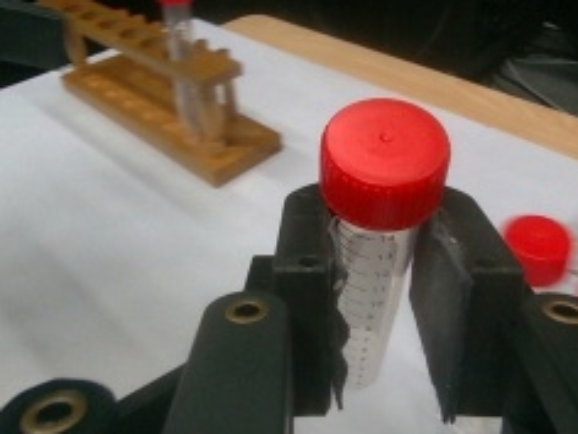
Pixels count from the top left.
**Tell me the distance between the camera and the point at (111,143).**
roughly 0.445 metres

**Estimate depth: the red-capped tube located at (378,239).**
roughly 0.077 metres

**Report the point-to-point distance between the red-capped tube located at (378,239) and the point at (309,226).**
roughly 0.010 metres

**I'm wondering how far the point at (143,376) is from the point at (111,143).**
roughly 0.233 metres

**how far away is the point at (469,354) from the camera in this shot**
roughly 0.074 metres

